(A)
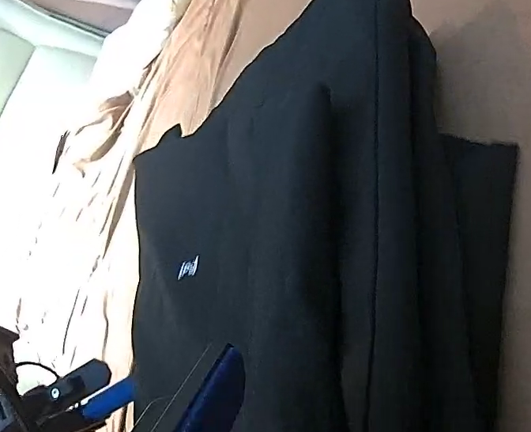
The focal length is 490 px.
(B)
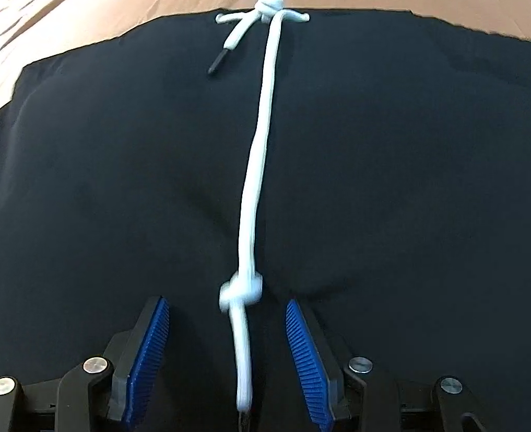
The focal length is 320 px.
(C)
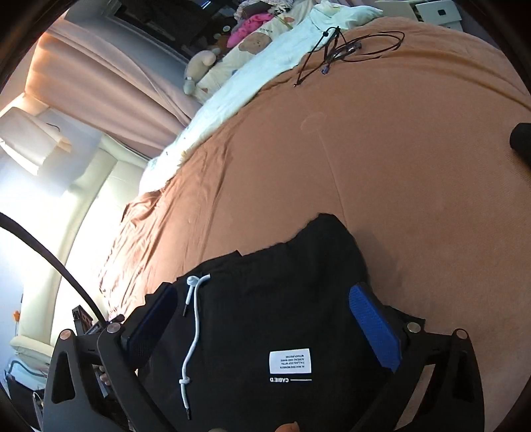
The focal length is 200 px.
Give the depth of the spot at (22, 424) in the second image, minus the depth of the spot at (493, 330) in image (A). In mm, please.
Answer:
-116 millimetres.
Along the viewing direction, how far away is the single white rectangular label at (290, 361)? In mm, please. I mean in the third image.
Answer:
Around 129 millimetres.
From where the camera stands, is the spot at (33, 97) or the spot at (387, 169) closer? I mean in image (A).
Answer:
The spot at (387, 169).
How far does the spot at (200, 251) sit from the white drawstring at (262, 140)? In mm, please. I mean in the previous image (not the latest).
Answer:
Around 51 millimetres.
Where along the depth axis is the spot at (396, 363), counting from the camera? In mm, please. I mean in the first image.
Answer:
Around 140 millimetres.
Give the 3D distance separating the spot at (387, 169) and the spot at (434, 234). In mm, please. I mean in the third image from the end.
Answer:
Around 28 millimetres.
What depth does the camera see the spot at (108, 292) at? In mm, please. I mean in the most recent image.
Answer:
Around 814 millimetres.
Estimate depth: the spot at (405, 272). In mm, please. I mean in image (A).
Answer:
Around 151 millimetres.
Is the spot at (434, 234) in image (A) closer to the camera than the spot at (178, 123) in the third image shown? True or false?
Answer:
True.
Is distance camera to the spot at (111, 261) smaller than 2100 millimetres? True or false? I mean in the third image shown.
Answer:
True.
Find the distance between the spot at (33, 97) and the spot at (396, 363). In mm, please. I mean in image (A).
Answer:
Around 1669 millimetres.
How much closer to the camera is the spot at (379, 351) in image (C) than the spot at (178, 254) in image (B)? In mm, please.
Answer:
60 millimetres.
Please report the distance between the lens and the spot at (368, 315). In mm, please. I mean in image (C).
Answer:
Around 77 millimetres.
